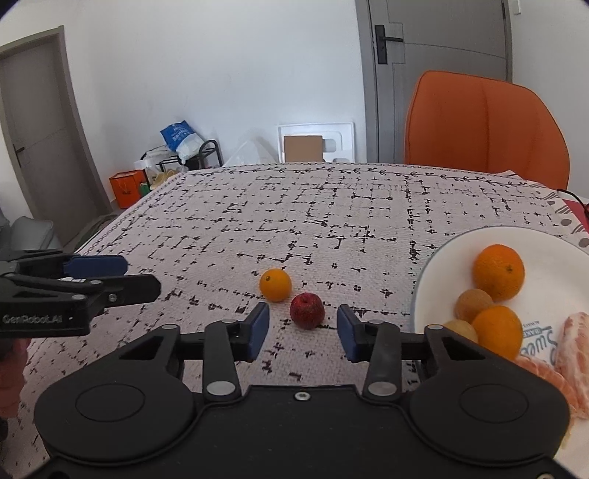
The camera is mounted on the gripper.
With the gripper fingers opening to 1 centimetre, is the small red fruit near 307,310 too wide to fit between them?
yes
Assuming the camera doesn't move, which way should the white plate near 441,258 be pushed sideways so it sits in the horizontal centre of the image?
left
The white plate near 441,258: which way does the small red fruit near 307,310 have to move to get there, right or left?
right
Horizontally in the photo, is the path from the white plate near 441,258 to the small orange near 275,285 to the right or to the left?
left
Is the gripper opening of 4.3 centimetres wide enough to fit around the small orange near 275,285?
yes
